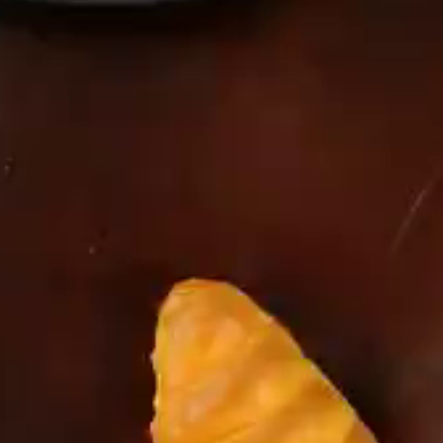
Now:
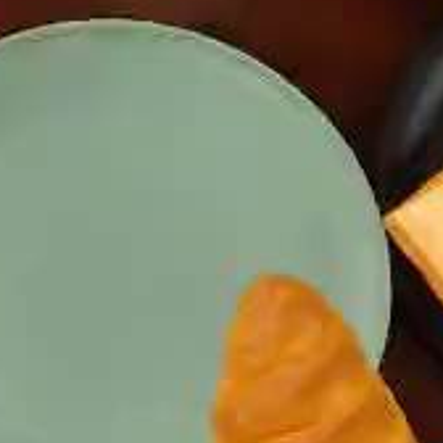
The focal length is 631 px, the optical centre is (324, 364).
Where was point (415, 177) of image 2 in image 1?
out of view
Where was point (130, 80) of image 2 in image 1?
out of view
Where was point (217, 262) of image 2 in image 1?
out of view
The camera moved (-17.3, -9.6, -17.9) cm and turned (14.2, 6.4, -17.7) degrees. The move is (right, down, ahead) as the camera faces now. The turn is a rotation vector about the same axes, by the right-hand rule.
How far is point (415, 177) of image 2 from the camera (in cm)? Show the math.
In image 1: out of view, so can't triangulate
Depth ≈ 35.0 cm
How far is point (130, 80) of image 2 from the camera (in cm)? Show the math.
In image 1: out of view, so can't triangulate
Depth ≈ 31.3 cm
